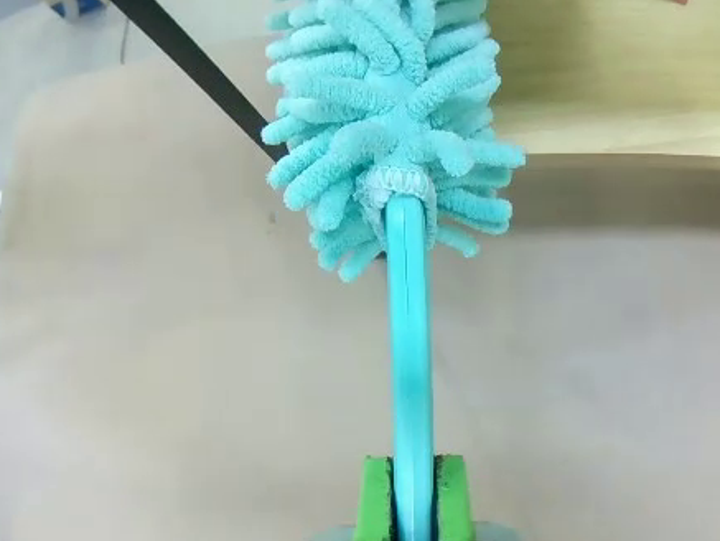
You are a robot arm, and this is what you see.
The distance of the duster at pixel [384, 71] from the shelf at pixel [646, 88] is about 161 mm.
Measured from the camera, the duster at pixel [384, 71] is 139 mm away.
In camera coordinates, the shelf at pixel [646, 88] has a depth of 238 mm.
